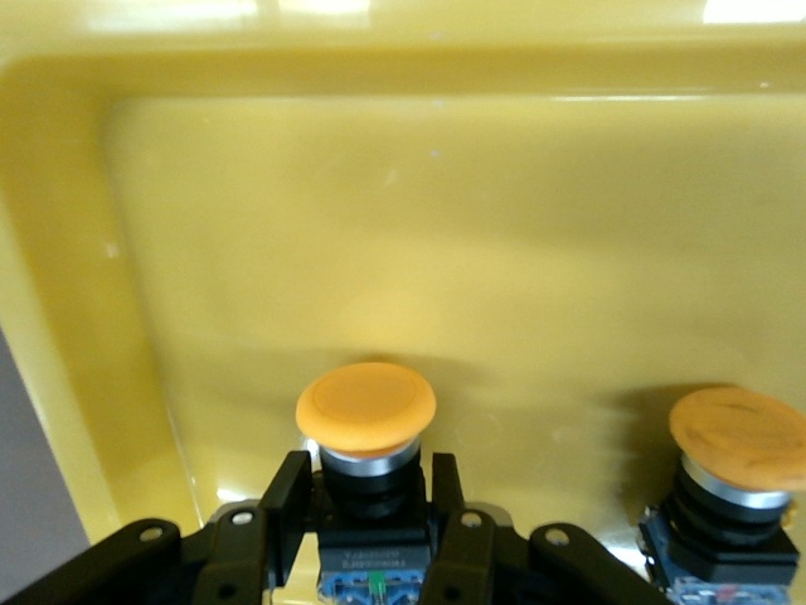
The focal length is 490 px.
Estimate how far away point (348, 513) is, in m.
0.14
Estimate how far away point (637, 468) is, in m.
0.18
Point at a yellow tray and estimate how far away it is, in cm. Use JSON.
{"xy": [530, 202], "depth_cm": 13.9}
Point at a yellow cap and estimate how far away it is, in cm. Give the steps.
Location: (365, 409)
Edge pixels: (297, 409), (435, 409)
Size in pixels = 435 - 297 = 138 px
True size ~ 3.9 cm
Depth = focal length * true size / size in pixels = 490 * 3.9 / 138 = 13.8 cm
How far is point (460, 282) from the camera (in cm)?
15.2
